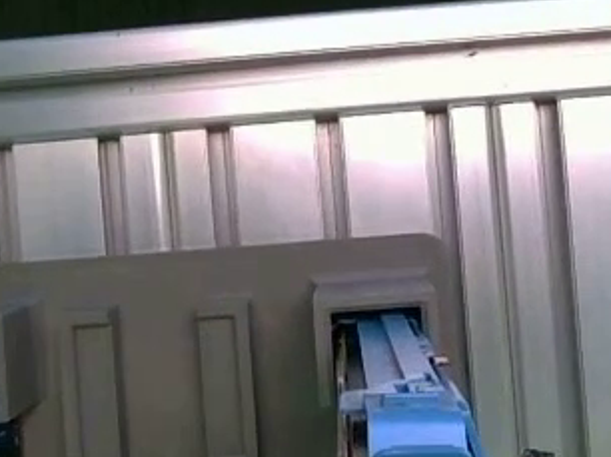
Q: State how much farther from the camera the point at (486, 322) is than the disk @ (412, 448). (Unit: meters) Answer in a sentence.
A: Subtracting the depth of the disk @ (412, 448) from that of the point at (486, 322) gives 0.154 m.
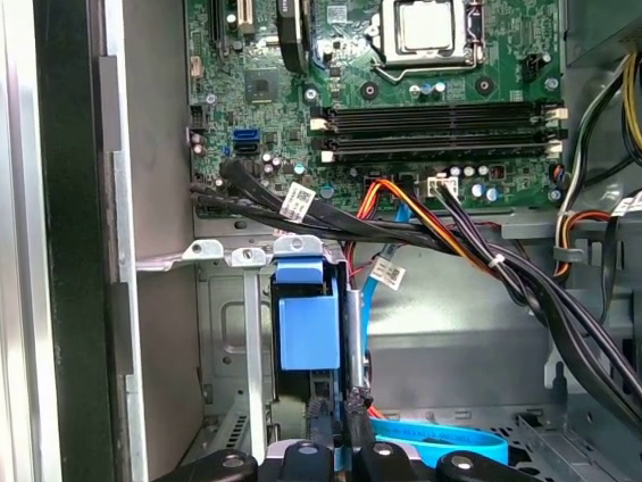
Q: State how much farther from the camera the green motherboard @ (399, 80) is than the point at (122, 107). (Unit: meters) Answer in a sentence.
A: Subtracting the depth of the point at (122, 107) from that of the green motherboard @ (399, 80) gives 0.147 m.
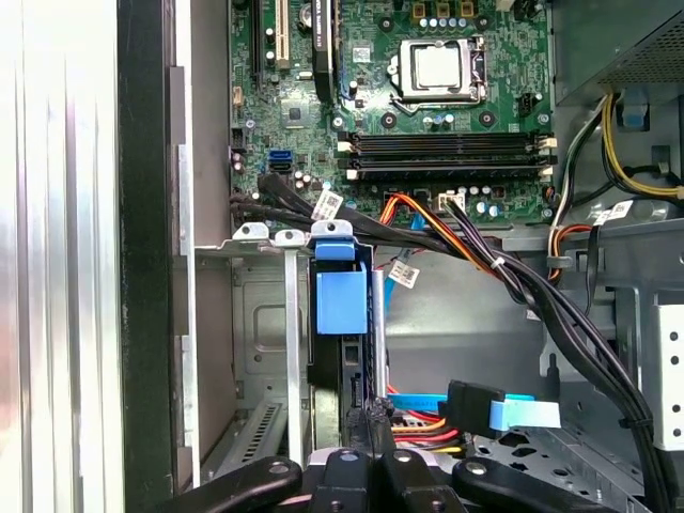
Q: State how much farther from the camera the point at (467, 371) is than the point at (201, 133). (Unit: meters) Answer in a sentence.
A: Subtracting the depth of the point at (201, 133) from that of the point at (467, 371) gives 0.085 m.
